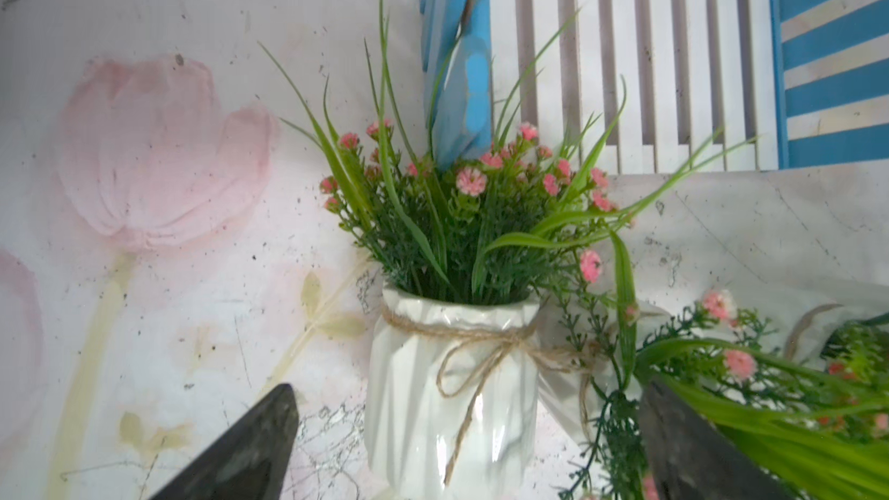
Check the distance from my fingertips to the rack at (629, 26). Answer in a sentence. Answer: Right now, the rack at (629, 26) is 25.6 cm from the gripper tips.
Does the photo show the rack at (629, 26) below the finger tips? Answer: No.
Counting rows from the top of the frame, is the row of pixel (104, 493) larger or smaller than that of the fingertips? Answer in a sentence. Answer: The row number is larger for pixel (104, 493).
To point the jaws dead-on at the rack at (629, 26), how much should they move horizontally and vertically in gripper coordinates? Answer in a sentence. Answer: Move the gripper 11.3 cm to the right and 7.5 cm up.
